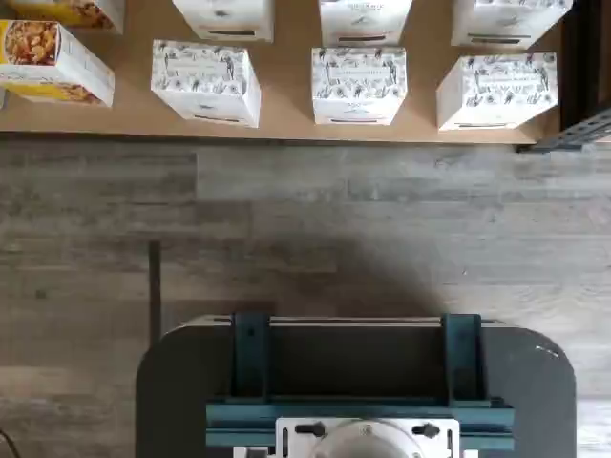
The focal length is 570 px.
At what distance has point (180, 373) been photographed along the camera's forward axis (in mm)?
670

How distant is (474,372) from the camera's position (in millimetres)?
630

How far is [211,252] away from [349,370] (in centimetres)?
42.6

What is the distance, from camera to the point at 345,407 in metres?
0.591

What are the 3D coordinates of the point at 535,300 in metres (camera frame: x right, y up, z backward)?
(0.377, -0.103, -0.984)

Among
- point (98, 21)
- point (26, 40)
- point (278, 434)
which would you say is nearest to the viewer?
point (278, 434)

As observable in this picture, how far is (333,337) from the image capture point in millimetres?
669

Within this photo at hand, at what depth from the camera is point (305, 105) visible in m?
0.933

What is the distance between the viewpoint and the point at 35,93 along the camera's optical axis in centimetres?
87.8

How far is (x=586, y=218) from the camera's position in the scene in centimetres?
98.2

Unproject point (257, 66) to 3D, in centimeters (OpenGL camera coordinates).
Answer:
(-9.2, 28.1, -93.8)

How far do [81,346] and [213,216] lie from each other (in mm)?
325

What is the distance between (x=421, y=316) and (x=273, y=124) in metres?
0.410

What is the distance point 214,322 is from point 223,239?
0.335m

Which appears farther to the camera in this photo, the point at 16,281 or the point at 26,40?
the point at 16,281

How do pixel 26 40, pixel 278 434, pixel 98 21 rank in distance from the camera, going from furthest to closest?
pixel 98 21
pixel 26 40
pixel 278 434

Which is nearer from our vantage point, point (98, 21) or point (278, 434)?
point (278, 434)

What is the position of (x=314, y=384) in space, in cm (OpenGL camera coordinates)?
(0.1, -16.7, -66.6)

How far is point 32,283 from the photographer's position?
101.7 centimetres

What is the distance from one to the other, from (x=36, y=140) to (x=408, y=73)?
652 mm

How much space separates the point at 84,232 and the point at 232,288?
0.278 meters

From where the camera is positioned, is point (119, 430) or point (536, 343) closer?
point (536, 343)

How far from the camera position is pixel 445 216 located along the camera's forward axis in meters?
0.991
